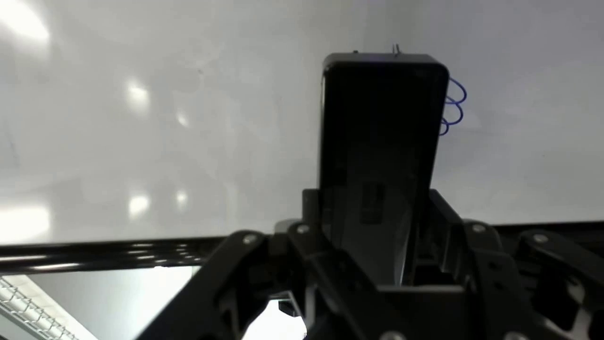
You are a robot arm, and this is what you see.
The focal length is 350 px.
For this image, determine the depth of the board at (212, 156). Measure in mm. I'd say 241 mm.
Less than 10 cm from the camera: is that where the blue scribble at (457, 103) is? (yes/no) No
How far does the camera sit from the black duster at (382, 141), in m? The depth is 0.138 m.
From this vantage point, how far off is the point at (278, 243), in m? About 0.123 m from the camera.
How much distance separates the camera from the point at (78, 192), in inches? Looks like 9.7 in.
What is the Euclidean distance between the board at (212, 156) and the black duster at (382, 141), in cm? Just about 14.0 cm.
